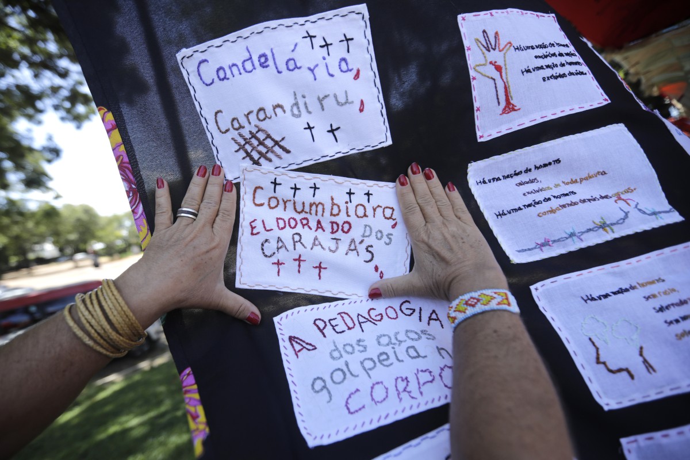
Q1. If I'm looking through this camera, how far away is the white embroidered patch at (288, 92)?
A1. 0.504m

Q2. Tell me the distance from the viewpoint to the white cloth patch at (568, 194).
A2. 0.514m

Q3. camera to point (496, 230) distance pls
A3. 0.512m

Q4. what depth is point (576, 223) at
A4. 0.502m

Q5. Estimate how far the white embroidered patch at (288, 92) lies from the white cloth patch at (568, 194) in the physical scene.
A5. 0.366m

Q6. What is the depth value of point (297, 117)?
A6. 0.506m

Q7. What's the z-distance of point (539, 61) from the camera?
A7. 0.539m

